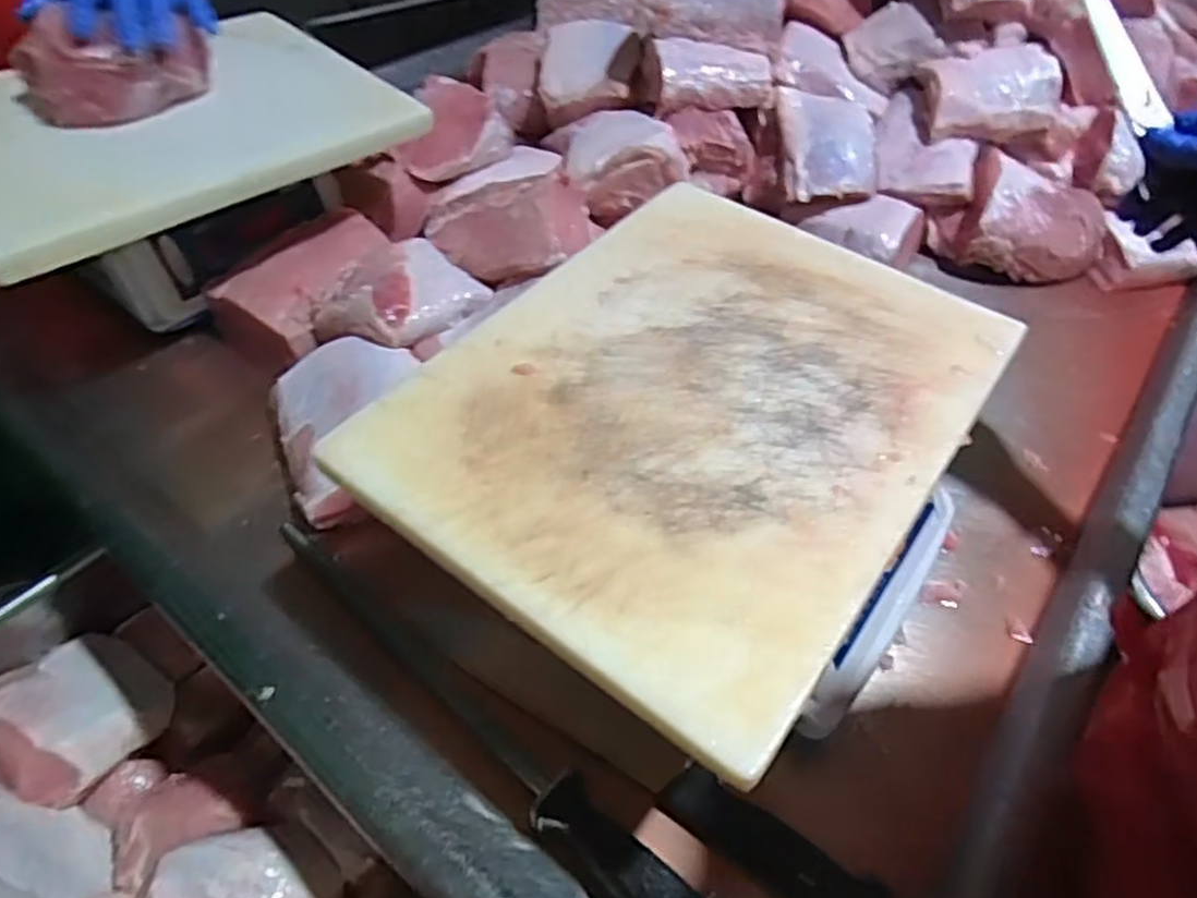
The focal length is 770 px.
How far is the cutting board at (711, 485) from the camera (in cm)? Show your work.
Opposite edges: (323, 440), (797, 726)
True size ≈ 35.4 cm
Apparent size = √((797 - 323)² + (726 - 440)²) = 554 px
Distance = focal length × true size / apparent size = 770 × 35.4 / 554 = 49.2 cm
